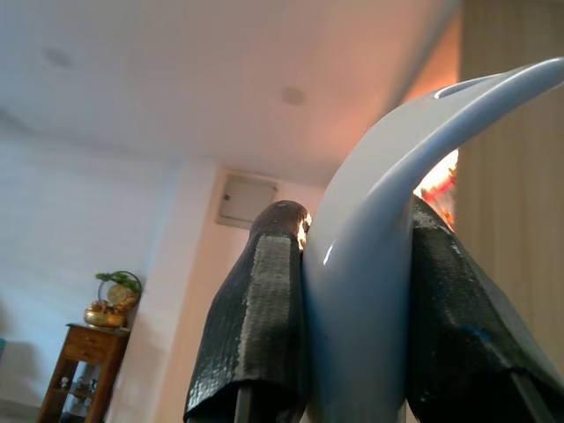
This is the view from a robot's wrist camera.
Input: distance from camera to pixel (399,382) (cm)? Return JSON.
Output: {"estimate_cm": 6.3}
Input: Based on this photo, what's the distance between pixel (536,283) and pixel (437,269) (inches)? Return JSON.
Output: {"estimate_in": 39.0}
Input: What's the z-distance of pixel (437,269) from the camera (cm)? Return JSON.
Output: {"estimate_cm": 6.1}
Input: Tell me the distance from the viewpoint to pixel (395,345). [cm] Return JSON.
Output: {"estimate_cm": 6.2}
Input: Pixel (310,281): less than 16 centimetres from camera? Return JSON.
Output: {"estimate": true}
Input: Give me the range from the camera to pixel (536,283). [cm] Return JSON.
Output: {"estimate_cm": 84.6}
